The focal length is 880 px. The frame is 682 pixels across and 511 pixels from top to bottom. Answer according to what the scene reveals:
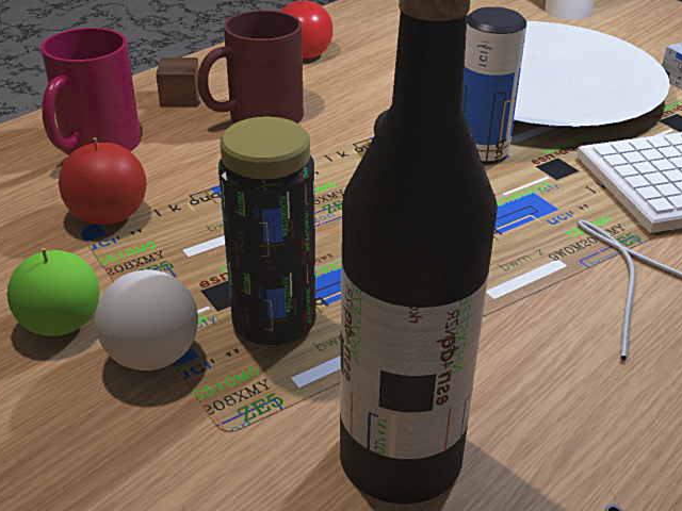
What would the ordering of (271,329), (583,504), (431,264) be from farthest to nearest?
(271,329), (583,504), (431,264)

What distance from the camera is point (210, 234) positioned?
0.72 m

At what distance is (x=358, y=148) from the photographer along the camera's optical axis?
83.7cm

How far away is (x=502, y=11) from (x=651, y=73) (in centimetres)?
25.8

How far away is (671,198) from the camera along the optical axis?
2.429 feet

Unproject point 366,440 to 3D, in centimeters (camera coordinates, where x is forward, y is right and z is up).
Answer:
(48.8, 1.4, -10.3)

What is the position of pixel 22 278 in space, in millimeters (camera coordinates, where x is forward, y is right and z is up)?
(593, -212, -15)

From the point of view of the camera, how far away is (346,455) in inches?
20.27

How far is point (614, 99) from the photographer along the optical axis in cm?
91.4

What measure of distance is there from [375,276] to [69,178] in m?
0.37

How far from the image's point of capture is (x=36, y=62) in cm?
249.7

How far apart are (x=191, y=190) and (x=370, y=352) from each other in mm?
376

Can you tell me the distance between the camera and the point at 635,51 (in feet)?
3.19

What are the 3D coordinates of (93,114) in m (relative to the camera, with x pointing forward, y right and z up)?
(0.787, -0.220, 0.125)

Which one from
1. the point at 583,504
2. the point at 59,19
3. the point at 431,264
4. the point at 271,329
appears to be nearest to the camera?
the point at 431,264

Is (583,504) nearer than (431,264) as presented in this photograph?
No

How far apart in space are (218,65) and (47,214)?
316 mm

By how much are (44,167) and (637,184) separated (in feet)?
1.74

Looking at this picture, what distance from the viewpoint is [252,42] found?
2.645 ft

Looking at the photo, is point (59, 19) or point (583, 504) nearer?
point (583, 504)

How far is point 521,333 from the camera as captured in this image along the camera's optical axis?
24.74 inches

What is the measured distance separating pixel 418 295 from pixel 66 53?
53.4 centimetres
